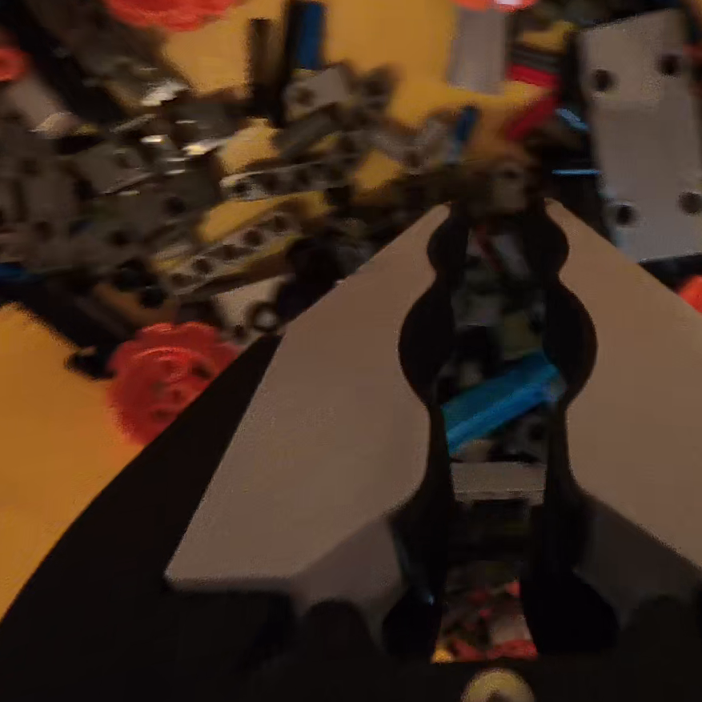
Which one is closer up, the surface at (617,568) or the surface at (307,332)?
surface at (617,568)
What's the camera depth reading for the surface at (270,138)? I need it in centimetres.
16.6
Roughly how far is the surface at (296,272) from the surface at (447,121) in the actual scene? I need it in centimetres.
5.6
